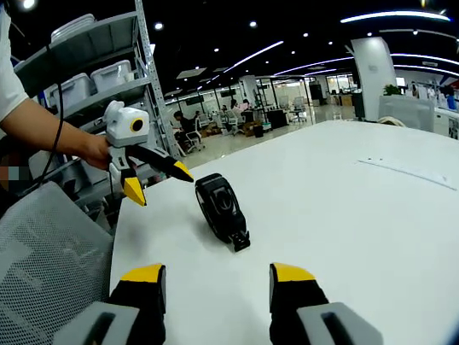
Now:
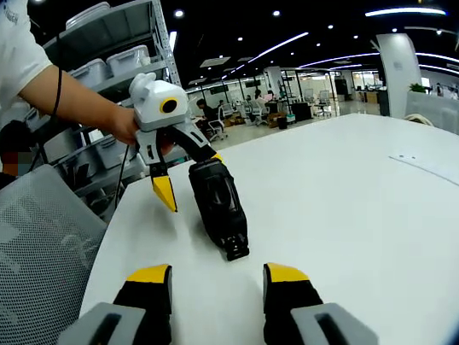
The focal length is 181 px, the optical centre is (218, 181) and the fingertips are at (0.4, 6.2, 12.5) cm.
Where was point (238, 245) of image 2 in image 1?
[242, 239]
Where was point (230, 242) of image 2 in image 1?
[235, 237]
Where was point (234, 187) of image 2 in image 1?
[234, 195]
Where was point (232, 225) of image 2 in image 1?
[236, 224]
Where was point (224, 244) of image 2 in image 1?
[231, 239]
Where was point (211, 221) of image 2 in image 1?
[218, 223]
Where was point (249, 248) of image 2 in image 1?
[249, 240]
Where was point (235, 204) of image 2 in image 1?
[236, 208]
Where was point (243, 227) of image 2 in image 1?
[243, 225]
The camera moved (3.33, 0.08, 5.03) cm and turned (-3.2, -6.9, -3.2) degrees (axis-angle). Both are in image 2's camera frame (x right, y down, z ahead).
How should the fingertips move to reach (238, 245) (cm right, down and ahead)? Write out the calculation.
In image 1: (242, 239)
Lens distortion: small
Without the rotation = (242, 239) rotated by (3.2, 6.9, 3.2) degrees = (261, 231)
Shift in x = 261 - 238 = 23 px
Pixels from centre = 261 - 218 = 43 px
Depth = (focal length * move right - pixels from centre * move ahead) / shift = (181 * 3.33 - 43 * 5.03) / 23 = (602.73 - 216.29) / 23 = 386.44 / 23 = 16.8 cm
Right of the camera: about 2.0 cm
Down from the camera: about 6.2 cm
From the fingertips = (right, down, depth) - fingertips = (2.0, 6.2, 16.8) - (0.4, 6.2, 12.5) = (1.6, 0.0, 4.3) cm
If I closed now, would that point be between the fingertips? no
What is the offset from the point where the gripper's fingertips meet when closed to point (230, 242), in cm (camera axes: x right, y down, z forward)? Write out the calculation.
In image 1: (235, 237)
Lens distortion: small
Without the rotation = (235, 237) rotated by (3.2, 6.9, 3.2) degrees = (254, 228)
Shift in x = 254 - 230 = 24 px
Pixels from centre = 254 - 218 = 36 px
Depth = (focal length * move right - pixels from centre * move ahead) / shift = (181 * 3.33 - 36 * 5.03) / 24 = (602.73 - 181.08) / 24 = 421.65 / 24 = 17.6 cm
Right of the camera: about 1.3 cm
Down from the camera: about 6.1 cm
From the fingertips = (right, down, depth) - fingertips = (1.3, 6.1, 17.6) - (0.4, 6.2, 12.5) = (0.9, -0.1, 5.1) cm
If I closed now, would that point be between the fingertips? no
